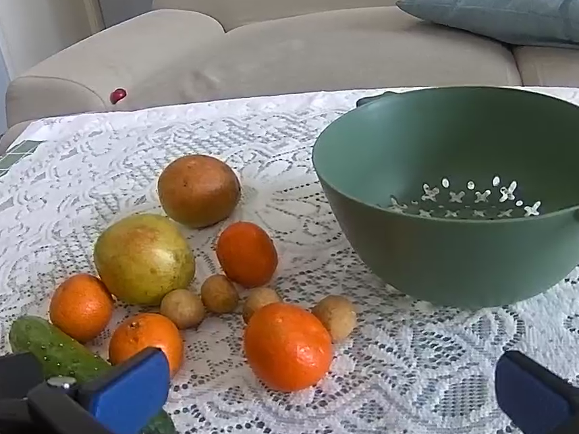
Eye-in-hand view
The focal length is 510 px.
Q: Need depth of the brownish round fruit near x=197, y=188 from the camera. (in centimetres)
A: From the lens, the brownish round fruit near x=197, y=188 is about 38.1cm away.
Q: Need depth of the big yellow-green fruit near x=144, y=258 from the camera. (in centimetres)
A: From the lens, the big yellow-green fruit near x=144, y=258 is about 30.1cm away.
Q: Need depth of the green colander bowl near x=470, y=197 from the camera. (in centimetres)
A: From the lens, the green colander bowl near x=470, y=197 is about 39.1cm away.
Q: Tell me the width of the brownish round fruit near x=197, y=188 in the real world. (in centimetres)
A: For the brownish round fruit near x=197, y=188, the width is 6.5cm.
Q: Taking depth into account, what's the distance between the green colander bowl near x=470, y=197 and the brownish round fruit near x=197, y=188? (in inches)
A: The brownish round fruit near x=197, y=188 lies at a distance from the green colander bowl near x=470, y=197 of about 8.4in.
